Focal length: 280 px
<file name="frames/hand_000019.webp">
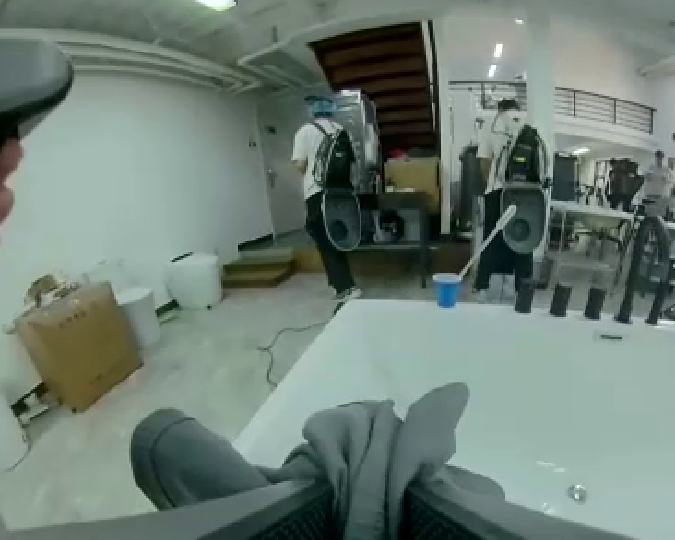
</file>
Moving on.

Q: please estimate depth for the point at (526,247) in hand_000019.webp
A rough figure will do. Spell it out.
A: one hundred seventy centimetres
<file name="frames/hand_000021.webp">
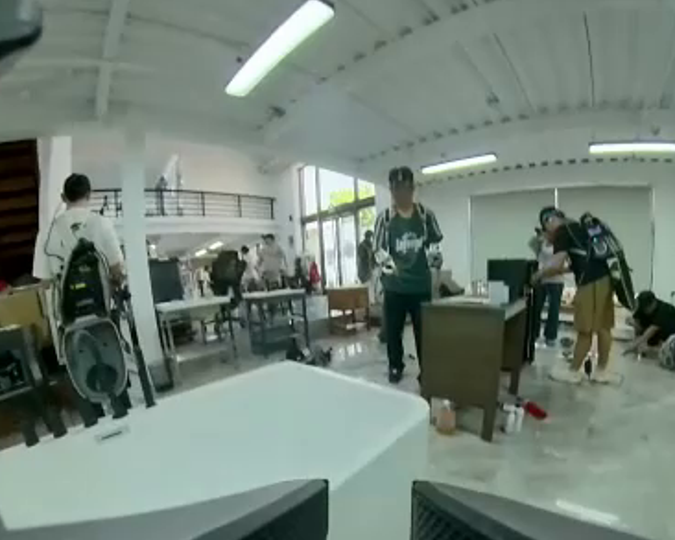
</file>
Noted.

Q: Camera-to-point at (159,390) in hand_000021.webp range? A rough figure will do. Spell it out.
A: two hundred thirty-one centimetres
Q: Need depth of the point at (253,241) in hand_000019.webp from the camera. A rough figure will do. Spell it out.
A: four hundred sixteen centimetres
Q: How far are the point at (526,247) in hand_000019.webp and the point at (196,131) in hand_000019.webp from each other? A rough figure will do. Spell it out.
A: three hundred sixty centimetres
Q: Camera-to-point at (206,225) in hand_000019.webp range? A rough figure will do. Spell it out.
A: three hundred thirty-four centimetres
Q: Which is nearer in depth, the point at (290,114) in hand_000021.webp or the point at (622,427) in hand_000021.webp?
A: the point at (622,427) in hand_000021.webp
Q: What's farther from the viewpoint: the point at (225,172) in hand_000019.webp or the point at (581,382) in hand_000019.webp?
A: the point at (225,172) in hand_000019.webp
